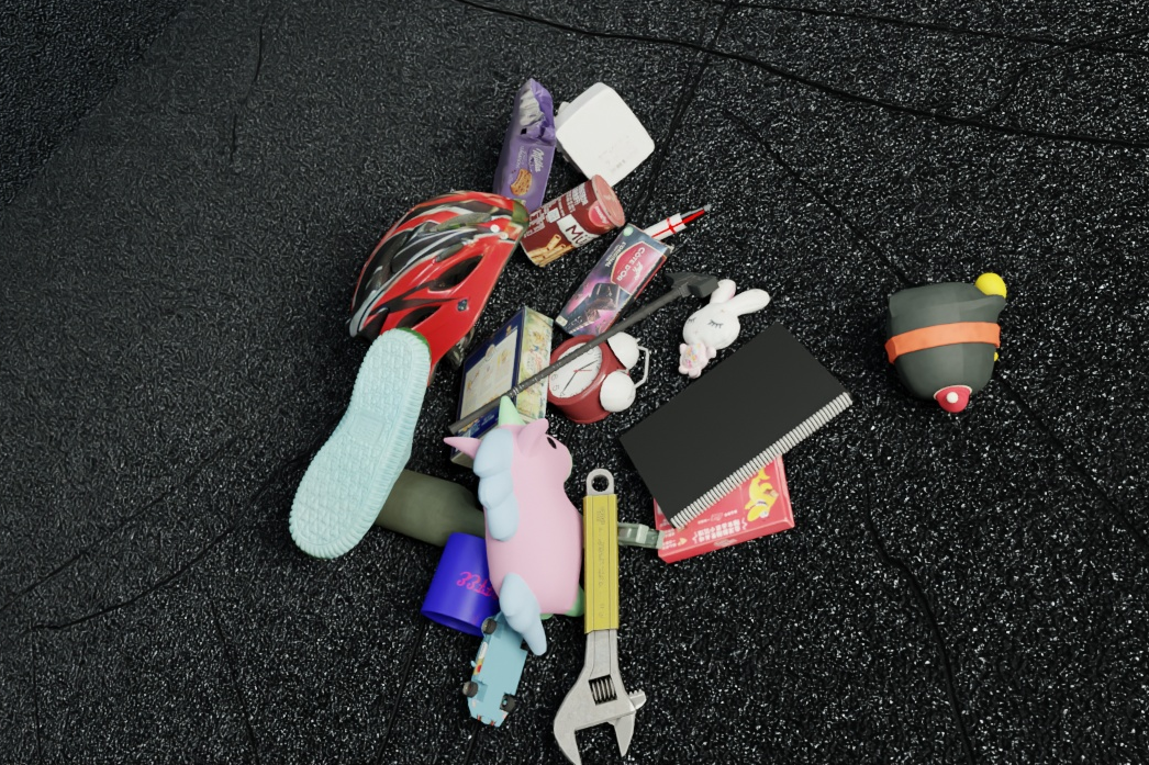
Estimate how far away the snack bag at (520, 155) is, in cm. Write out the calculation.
Endpoints: (543, 87), (514, 200)
Physical size ≈ 15.0 cm
Size in pixels = √((543 - 514)² + (200 - 87)²) = 117 px
Focal length ≈ 1010 px
Depth = focal length · physical size / size in pixels = 1010 · 15.0 / 117 = 129.5 cm
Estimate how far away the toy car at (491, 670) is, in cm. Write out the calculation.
Endpoints: (503, 616), (471, 717)
Physical size ≈ 10.4 cm
Size in pixels = √((503 - 471)² + (717 - 616)²) = 106 px
Depth = focal length · physical size / size in pixels = 1010 · 10.4 / 106 = 99.1 cm
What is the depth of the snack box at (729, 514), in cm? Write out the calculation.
Endpoints: (657, 530), (788, 491)
Physical size ≈ 13.2 cm
Size in pixels = √((788 - 657)² + (530 - 491)²) = 137 px
Depth = focal length · physical size / size in pixels = 1010 · 13.2 / 137 = 97.3 cm
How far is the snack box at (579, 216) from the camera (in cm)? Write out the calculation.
Endpoints: (520, 246), (617, 197)
Physical size ≈ 13.6 cm
Size in pixels = √((617 - 520)² + (246 - 197)²) = 109 px
Depth = focal length · physical size / size in pixels = 1010 · 13.6 / 109 = 126.0 cm
